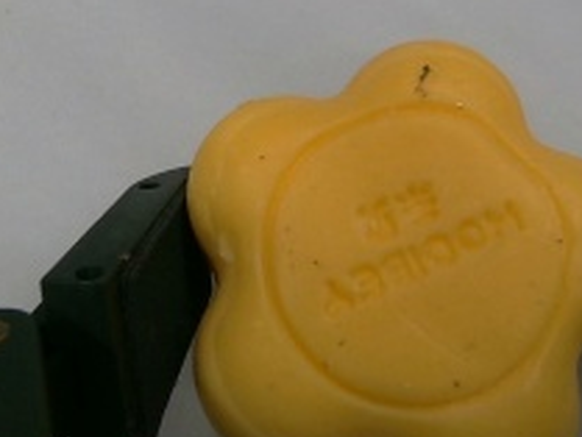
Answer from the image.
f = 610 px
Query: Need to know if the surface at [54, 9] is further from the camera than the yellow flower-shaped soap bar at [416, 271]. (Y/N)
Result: Y
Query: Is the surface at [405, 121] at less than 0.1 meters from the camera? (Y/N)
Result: Y
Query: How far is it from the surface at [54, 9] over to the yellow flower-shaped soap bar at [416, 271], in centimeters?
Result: 10.8 centimeters
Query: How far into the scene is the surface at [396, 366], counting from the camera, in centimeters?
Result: 6.5 centimeters
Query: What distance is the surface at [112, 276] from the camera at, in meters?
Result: 0.067 meters
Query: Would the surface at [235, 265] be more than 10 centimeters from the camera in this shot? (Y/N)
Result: N
